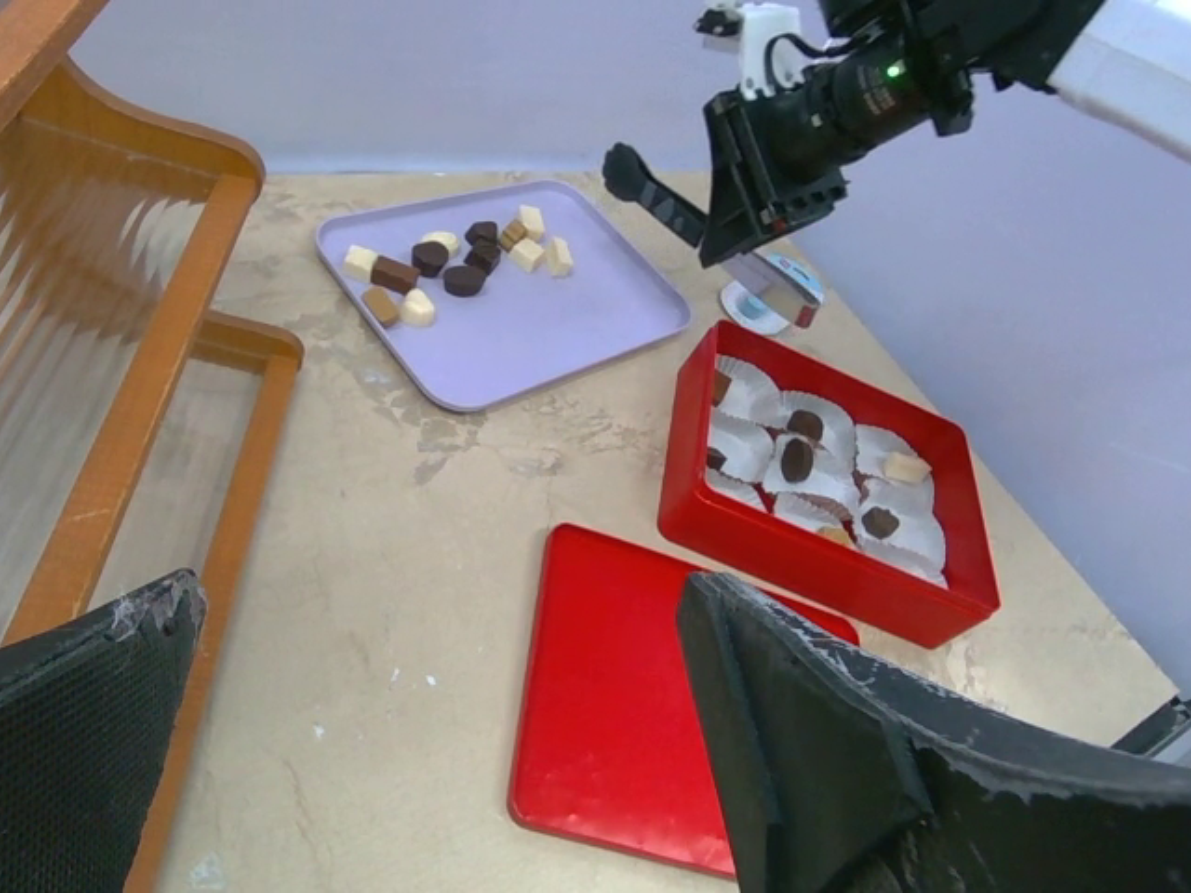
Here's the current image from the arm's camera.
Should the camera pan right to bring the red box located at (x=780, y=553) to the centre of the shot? Yes
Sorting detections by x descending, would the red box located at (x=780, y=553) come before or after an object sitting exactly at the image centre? Before
